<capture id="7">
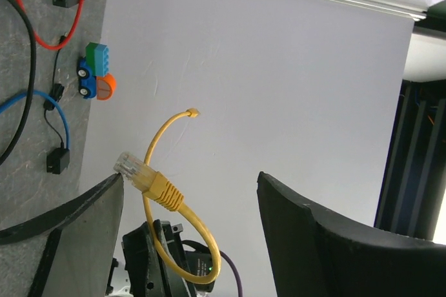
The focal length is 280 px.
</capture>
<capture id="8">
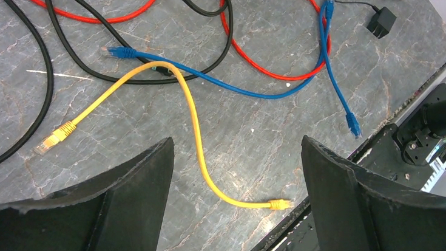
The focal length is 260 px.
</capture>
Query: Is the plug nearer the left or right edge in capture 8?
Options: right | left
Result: right
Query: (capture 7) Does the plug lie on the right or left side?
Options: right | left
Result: left
